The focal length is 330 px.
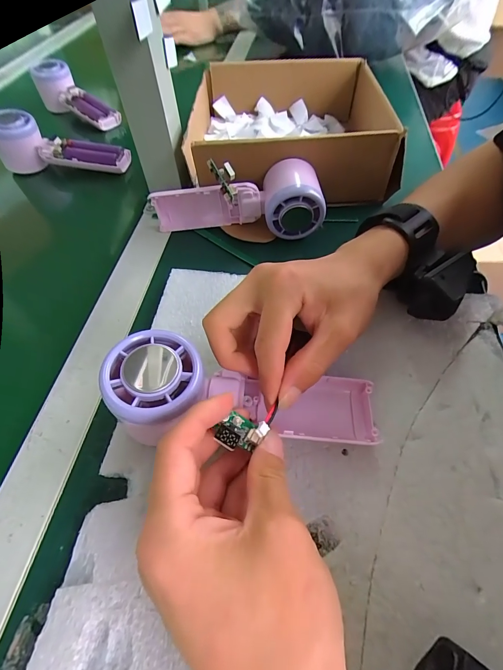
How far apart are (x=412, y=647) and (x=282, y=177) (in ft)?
1.149

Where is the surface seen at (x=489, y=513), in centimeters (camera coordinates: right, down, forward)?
(13.3, 10.0, 18.6)

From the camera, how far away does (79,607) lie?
0.169m

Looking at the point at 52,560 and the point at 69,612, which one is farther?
the point at 52,560

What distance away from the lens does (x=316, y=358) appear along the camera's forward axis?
19.0 cm

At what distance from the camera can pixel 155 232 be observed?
0.349 meters

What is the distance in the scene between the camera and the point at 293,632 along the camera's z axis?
0.107 m

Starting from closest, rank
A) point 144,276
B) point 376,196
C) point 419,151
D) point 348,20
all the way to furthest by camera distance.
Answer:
point 144,276 < point 376,196 < point 348,20 < point 419,151

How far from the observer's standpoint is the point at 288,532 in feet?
0.423

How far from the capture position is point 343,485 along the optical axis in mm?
200

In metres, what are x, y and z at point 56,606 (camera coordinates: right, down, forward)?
(-0.100, 0.140, 0.170)

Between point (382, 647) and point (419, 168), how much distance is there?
741 millimetres

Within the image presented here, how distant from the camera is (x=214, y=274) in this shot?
29.6cm

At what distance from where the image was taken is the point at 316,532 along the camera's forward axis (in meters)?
0.192

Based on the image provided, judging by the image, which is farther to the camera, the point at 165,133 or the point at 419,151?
the point at 419,151

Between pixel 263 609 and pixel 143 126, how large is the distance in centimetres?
37.5

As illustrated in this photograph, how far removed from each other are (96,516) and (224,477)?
0.081 m

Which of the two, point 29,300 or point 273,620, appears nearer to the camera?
point 273,620

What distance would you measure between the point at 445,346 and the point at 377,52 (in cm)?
54.9

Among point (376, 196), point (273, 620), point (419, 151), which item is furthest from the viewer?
point (419, 151)

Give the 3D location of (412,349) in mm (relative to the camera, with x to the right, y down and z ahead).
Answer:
(122, 11, 250)

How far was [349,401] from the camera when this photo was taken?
0.738ft
